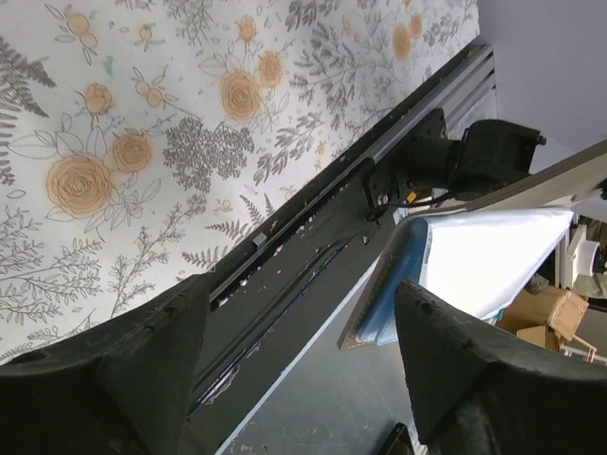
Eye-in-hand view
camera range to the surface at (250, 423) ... 40.6cm
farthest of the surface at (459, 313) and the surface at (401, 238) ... The surface at (401, 238)
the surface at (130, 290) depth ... 29.9cm
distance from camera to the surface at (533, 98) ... 70.3cm
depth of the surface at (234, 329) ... 37.6cm
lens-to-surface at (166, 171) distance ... 30.6cm
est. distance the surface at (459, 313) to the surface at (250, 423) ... 36.1cm
